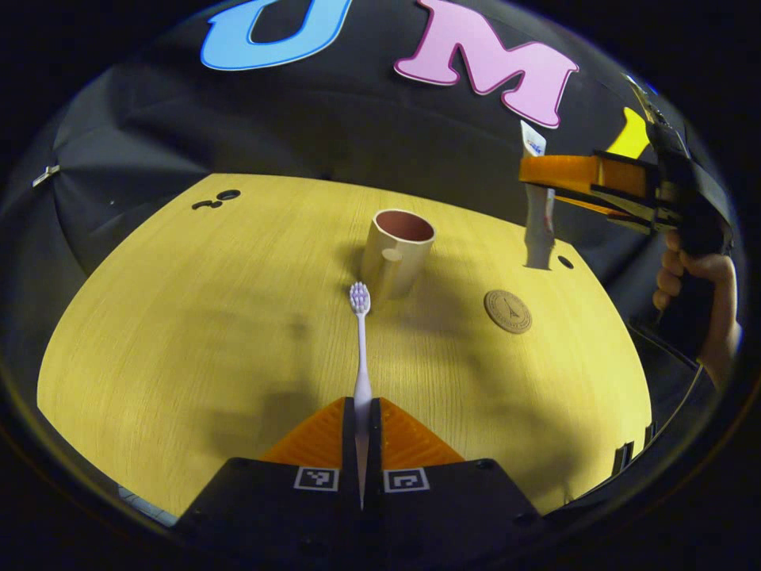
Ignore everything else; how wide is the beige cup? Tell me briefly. Close to 2.8 inches.
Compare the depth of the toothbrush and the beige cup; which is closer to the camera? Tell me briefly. The toothbrush, by the look of it.
